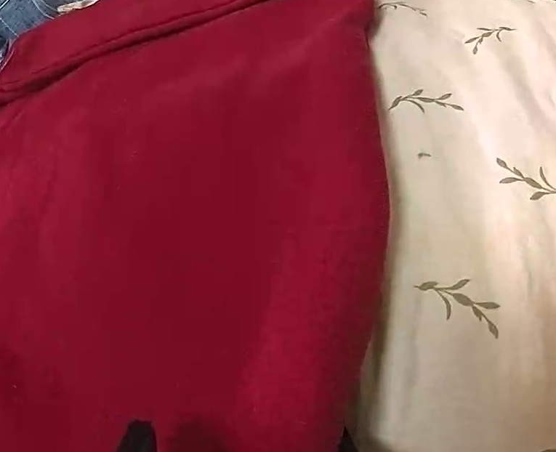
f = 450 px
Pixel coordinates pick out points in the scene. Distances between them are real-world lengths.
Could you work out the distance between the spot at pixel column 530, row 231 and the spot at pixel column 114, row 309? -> 138 millimetres.
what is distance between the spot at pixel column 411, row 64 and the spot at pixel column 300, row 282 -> 107 millimetres.
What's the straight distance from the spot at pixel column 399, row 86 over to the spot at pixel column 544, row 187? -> 67 millimetres.
